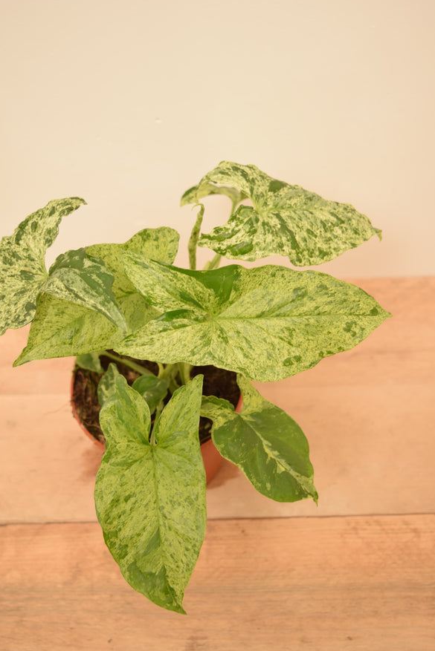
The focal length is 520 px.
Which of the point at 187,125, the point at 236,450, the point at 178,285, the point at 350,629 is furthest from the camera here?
the point at 187,125

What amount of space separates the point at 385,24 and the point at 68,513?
0.79m

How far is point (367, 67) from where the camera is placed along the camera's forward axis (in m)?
0.72

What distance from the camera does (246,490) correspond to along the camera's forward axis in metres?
0.74

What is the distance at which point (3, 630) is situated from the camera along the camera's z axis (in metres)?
0.66

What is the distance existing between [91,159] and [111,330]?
43cm

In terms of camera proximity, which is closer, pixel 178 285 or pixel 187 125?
pixel 178 285

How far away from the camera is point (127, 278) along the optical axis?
54cm

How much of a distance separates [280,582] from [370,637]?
12 cm

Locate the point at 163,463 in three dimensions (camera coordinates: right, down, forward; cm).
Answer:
(-5, 13, 48)

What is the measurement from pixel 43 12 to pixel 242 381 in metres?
0.54

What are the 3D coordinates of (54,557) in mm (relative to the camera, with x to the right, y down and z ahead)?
(-219, 313, 702)

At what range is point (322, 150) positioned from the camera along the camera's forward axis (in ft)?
2.64

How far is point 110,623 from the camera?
0.66 metres

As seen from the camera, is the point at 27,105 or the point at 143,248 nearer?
the point at 143,248

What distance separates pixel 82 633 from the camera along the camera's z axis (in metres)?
0.65

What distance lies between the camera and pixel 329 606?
0.66 meters

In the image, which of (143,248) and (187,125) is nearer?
(143,248)

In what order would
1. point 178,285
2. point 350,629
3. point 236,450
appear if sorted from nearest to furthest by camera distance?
point 178,285
point 236,450
point 350,629

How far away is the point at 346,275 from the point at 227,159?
0.32 metres

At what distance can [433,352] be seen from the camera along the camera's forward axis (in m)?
0.85

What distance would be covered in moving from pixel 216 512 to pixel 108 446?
1.08 ft

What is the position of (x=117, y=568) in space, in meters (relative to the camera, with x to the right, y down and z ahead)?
(-0.13, 0.32, 0.69)
